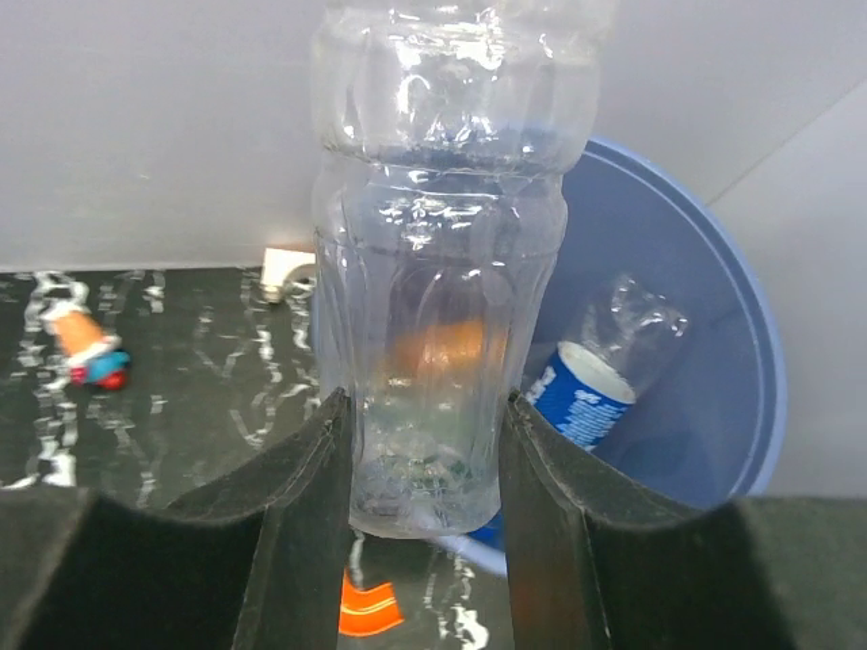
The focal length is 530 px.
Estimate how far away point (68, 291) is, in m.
0.47
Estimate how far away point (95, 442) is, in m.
0.43
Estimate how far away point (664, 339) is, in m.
0.36
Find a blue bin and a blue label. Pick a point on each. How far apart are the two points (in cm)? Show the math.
Blue bin: pixel (699, 439), depth ≈ 31.3 cm
Blue label: pixel (579, 412), depth ≈ 36.4 cm
Difference in the image plane ≈ 5.9 cm
Depth difference = 36.4 − 31.3 = 5.1 cm
Straight-line distance = √(difference in the image plane² + depth difference²) = √(5.9² + 5.1²) = 7.8 cm
